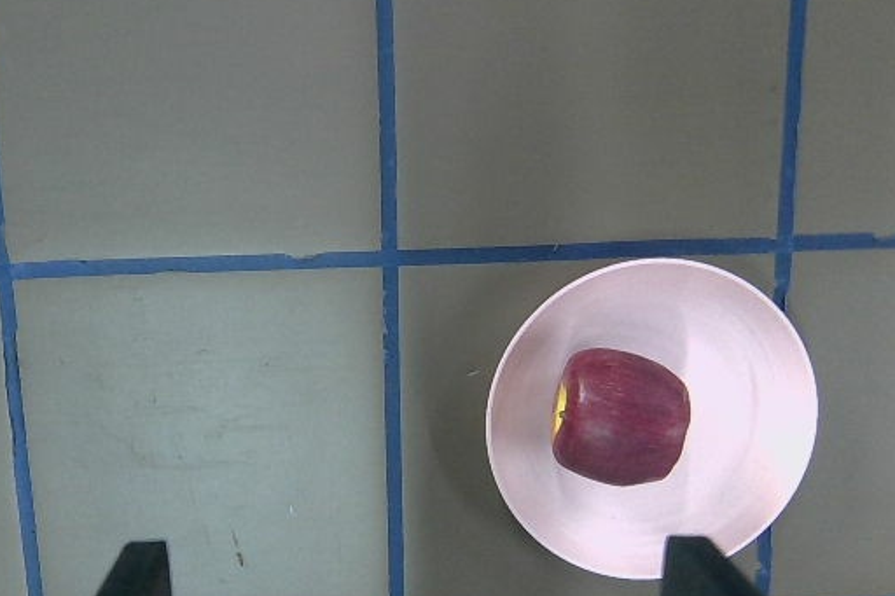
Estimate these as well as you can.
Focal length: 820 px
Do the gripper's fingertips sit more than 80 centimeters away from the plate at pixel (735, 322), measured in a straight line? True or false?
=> false
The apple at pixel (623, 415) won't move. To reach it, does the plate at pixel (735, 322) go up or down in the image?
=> down
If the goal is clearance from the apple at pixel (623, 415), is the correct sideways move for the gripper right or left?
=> left
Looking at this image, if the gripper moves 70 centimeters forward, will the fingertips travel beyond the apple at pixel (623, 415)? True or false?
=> true
